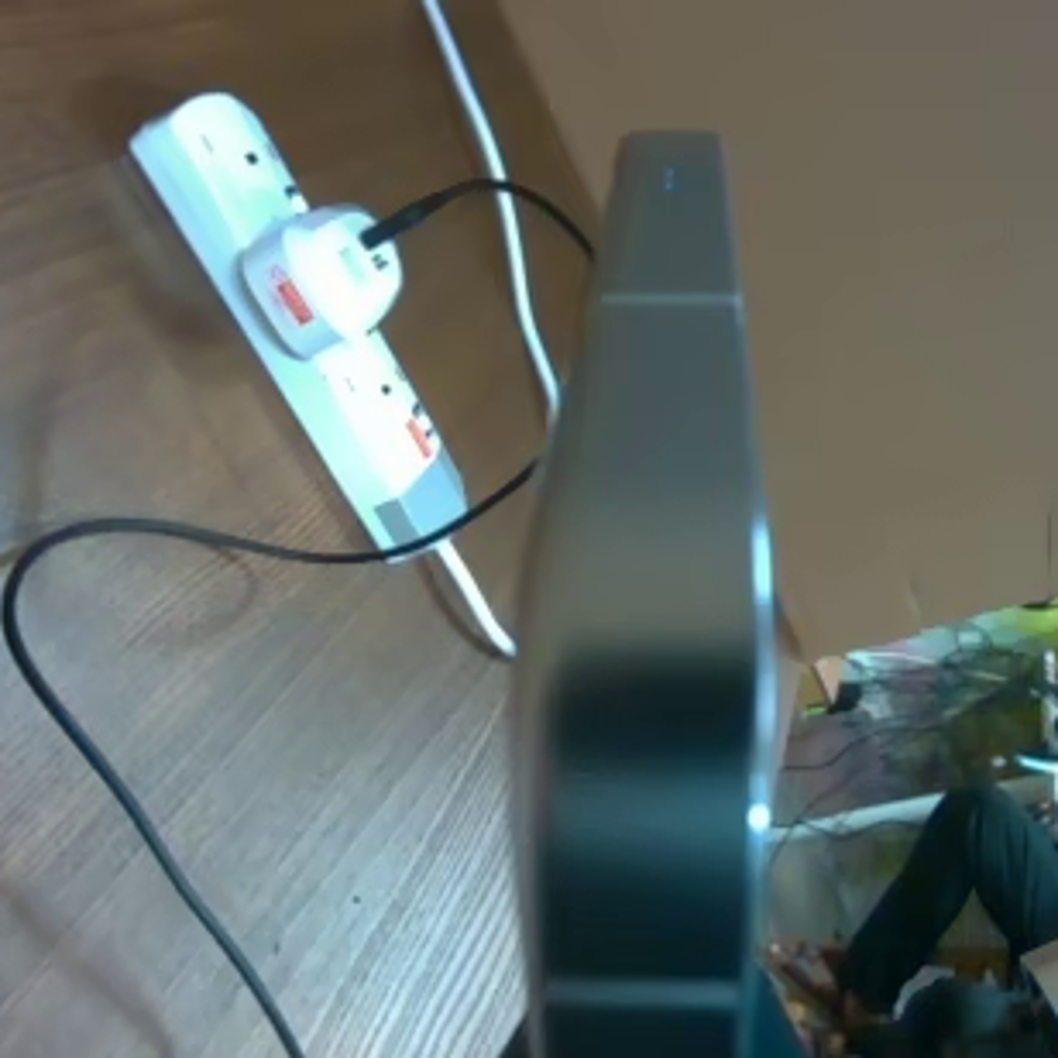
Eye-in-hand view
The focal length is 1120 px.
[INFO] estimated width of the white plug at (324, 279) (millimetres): 59
